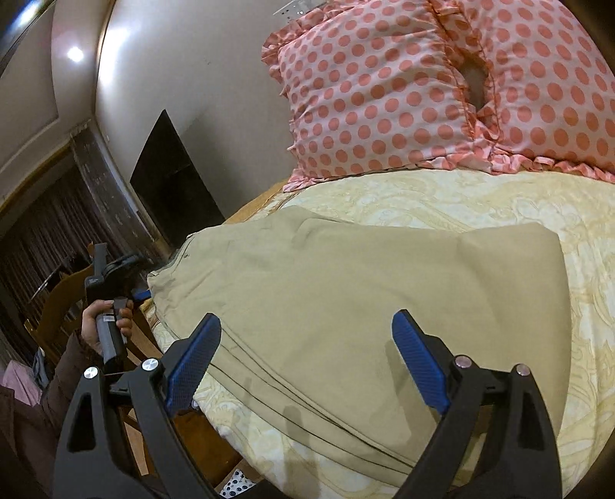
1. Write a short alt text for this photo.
A gripper with blue pads reaches toward a beige garment spread on a bed, with polka-dot pillows behind it and a person's hand holding a black device at the left.
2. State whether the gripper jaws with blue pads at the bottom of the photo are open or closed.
Open
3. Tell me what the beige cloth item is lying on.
The beige cloth item is lying on a bed with a pale yellow patterned cover.
4. Need depth of the pink polka-dot pillow at pixel <423, 88> from the camera. I need it in cm.
30.6 centimeters
